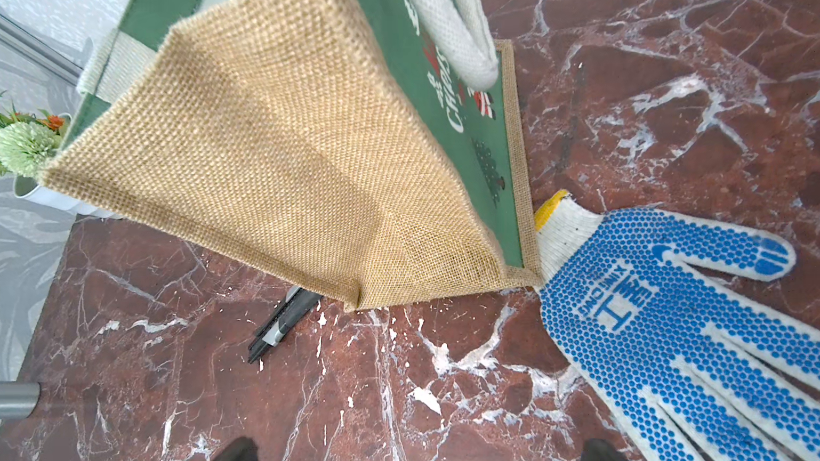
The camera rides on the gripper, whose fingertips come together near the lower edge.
The blue-dotted white glove @ (674,347) — how far ahead of the fingertips along the approach axis? I need it in inches.
Answer:
4.9 inches.
